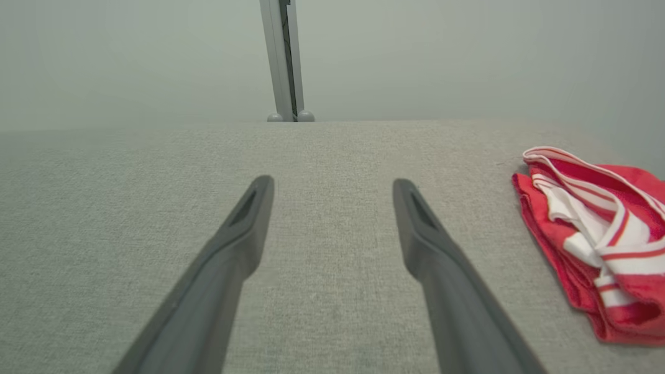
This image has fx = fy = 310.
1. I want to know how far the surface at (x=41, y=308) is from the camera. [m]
Estimated at 0.189 m.
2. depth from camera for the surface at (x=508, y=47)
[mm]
Roughly 585 mm from the viewpoint.
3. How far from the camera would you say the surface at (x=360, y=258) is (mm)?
Roughly 211 mm from the viewpoint.
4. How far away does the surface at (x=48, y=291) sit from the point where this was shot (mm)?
Close to 198 mm.
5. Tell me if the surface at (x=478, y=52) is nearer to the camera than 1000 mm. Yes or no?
yes
